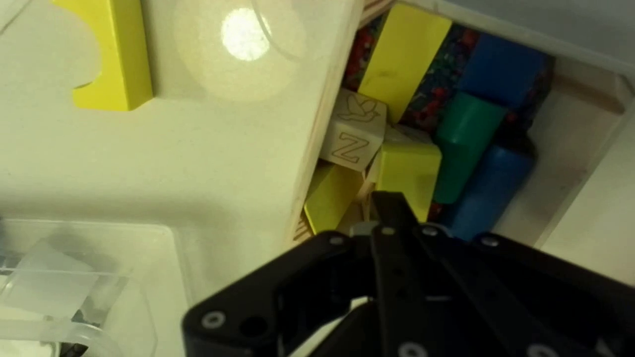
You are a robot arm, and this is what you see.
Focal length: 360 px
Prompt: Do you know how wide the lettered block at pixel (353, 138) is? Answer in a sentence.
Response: The true width of the lettered block at pixel (353, 138) is 2.7 centimetres.

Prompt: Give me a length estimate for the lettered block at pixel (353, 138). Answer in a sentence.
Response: The longest visible dimension of the lettered block at pixel (353, 138) is 4.0 centimetres.

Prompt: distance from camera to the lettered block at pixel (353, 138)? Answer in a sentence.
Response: The range from the camera to the lettered block at pixel (353, 138) is 17.9 centimetres.

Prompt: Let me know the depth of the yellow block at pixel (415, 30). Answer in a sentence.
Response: The yellow block at pixel (415, 30) appears at a camera distance of 18.1 centimetres.

